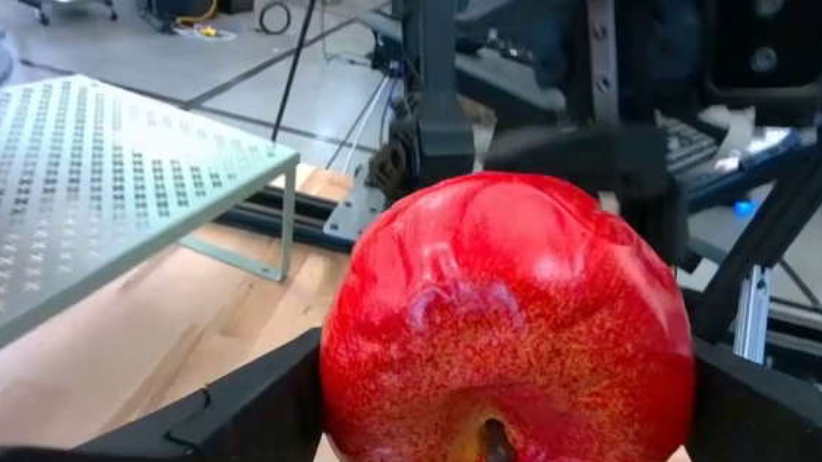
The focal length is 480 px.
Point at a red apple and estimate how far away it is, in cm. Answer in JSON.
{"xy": [506, 360], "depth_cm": 7.5}
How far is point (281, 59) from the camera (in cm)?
353.4
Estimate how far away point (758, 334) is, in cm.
47.7
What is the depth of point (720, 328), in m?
0.53
